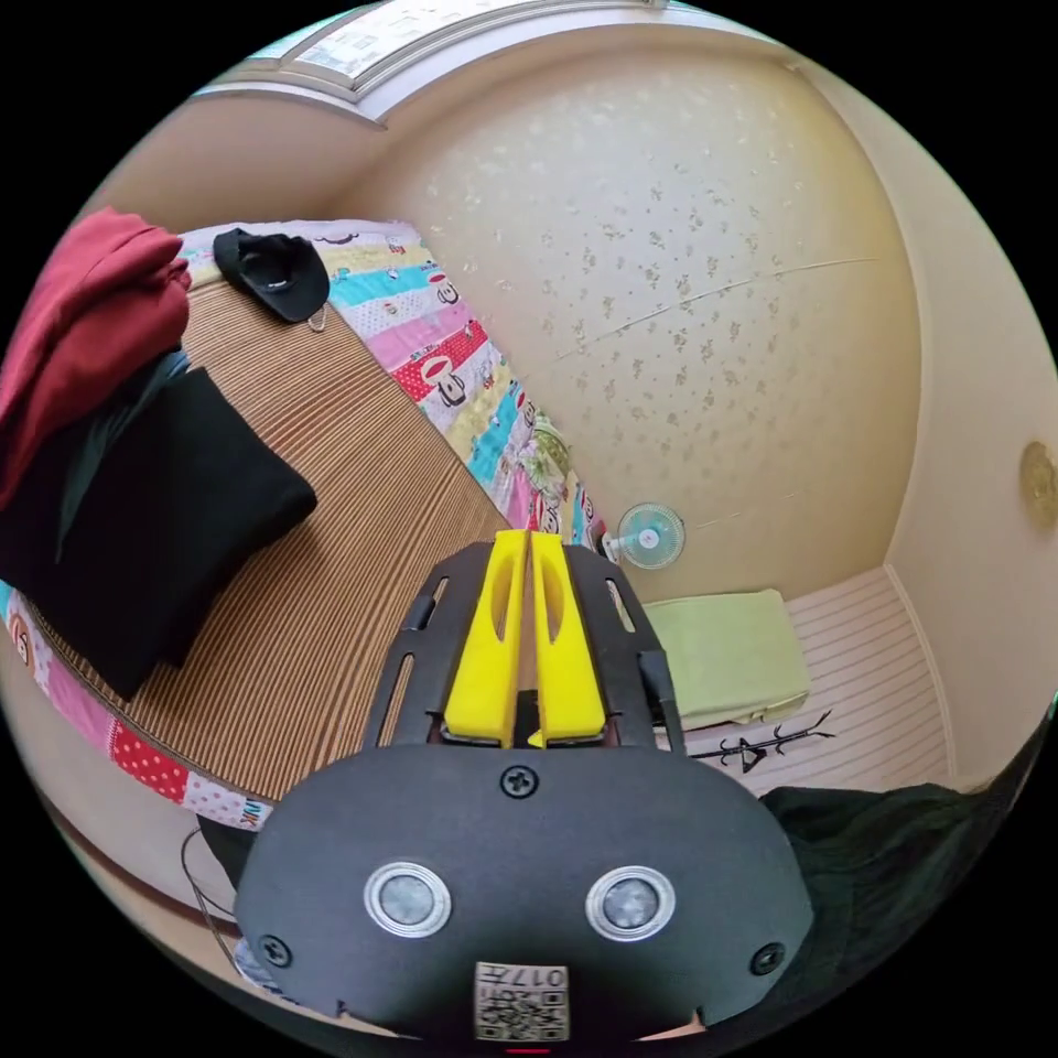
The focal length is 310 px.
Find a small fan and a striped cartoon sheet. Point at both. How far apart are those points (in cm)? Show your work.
Small fan: pixel (651, 535), depth ~ 157.3 cm
Striped cartoon sheet: pixel (387, 284), depth ~ 73.6 cm
Gap in the image plane ~ 136.0 cm
Depth gap = 157.3 - 73.6 = 83.7 cm
Distance = sqrt(gap in the image plane**2 + depth gap**2) = sqrt(136.0**2 + 83.7**2) = 159.7 cm
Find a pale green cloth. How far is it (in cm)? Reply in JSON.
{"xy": [733, 659], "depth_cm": 183.9}
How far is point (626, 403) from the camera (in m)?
1.41
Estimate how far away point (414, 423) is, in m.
0.73
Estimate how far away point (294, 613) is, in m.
0.37
